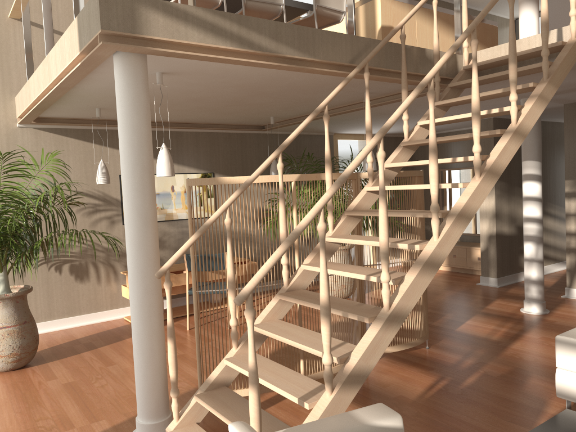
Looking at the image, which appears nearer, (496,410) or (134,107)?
(134,107)

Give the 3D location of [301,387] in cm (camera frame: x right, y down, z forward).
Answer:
(7, 90, 260)

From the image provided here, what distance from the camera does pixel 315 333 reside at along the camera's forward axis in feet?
9.73

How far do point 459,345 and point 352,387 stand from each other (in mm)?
2557

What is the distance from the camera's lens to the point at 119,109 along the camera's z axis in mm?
3037

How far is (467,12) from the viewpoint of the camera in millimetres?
4471

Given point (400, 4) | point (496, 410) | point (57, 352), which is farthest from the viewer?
point (400, 4)

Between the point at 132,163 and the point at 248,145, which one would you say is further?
the point at 248,145

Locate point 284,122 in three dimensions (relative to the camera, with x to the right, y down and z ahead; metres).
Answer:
(-0.05, -1.31, 6.96)

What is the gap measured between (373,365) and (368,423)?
0.54 metres

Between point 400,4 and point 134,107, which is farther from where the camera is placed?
point 400,4

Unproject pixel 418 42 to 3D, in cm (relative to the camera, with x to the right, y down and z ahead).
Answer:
(152, -202, 581)

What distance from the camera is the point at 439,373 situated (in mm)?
4011

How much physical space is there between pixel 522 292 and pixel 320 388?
502 centimetres

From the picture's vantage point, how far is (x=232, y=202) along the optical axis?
10.3ft

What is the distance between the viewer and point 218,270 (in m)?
3.44

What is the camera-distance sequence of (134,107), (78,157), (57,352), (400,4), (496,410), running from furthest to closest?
(78,157)
(400,4)
(57,352)
(496,410)
(134,107)

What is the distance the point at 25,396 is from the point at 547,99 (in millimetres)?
4517

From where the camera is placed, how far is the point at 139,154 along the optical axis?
3039 mm

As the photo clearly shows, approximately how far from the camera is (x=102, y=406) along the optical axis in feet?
12.1

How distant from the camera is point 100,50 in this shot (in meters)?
2.92

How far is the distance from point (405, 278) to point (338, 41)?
1.97 m

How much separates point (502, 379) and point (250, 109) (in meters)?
3.85
